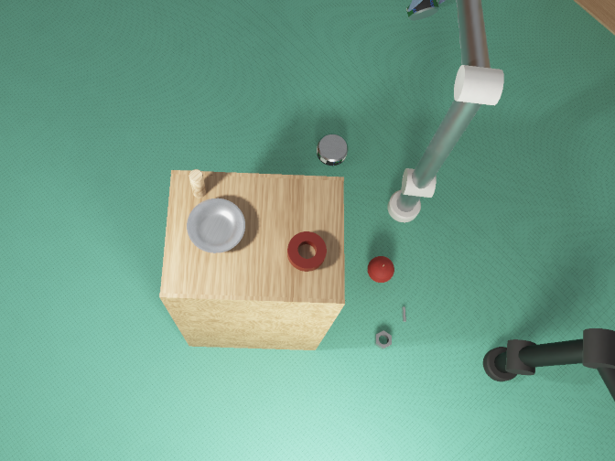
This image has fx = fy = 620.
From the lens, point <433, 406> is about 1.5 meters away.
The bowl near <216, 225> lies at a distance from the can near <423, 9> of about 1.0 meters.
Between the cylinder near <198, 183> and the can near <423, 9>, the one closer to the camera is the cylinder.
The 3D distance between point <433, 406> and the cylinder near <198, 183> comes to 0.9 meters.
Going straight from point <429, 148> to point <390, 266> covers 0.4 meters.
